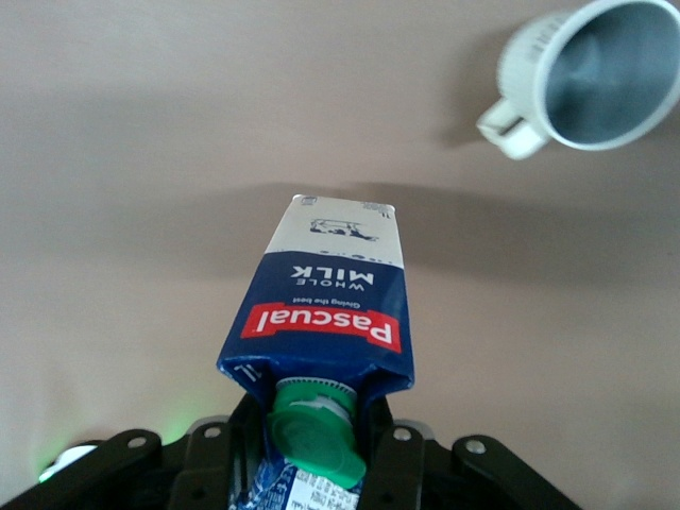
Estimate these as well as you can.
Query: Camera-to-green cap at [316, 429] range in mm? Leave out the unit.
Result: 126
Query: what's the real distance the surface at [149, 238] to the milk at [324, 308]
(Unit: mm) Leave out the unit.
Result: 328
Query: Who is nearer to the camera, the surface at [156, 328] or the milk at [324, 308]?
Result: milk at [324, 308]
